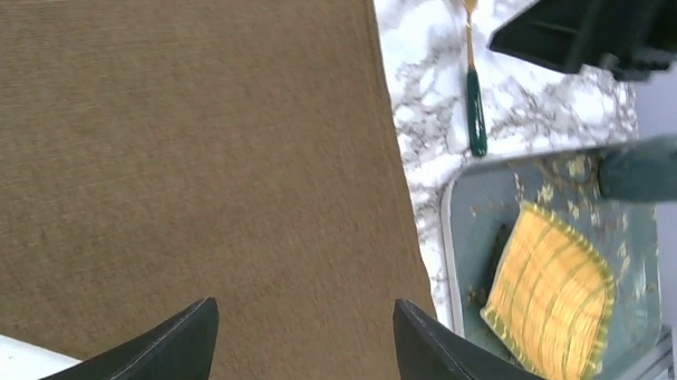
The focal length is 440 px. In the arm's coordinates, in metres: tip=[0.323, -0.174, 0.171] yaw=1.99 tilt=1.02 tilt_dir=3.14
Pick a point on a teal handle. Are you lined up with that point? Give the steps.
Teal handle: at (474, 109)
Where the gripper would land, going straight down: (180, 288)
Offset right in the picture ≈ 0.277 m
Offset up in the picture ≈ 0.162 m
Picture right, in the arm's axes = (cos(yaw), sin(yaw)) = (cos(1.99), sin(1.99)) = (-0.407, 0.913)
Picture up, in the arm's axes = (-sin(yaw), cos(yaw)) = (-0.913, -0.407)
Move = offset right × picture right + offset up × picture up = 0.277 × (-0.407, 0.913) + 0.162 × (-0.913, -0.407) = (-0.261, 0.187) m
Target = tip + move = (0.323, -0.174) + (-0.261, 0.187) = (0.062, 0.013) m
Distance to move = √((-0.261)² + 0.187²) = 0.321 m
Lined up (within 0.02 m)? 0.321 ≥ 0.02, so no
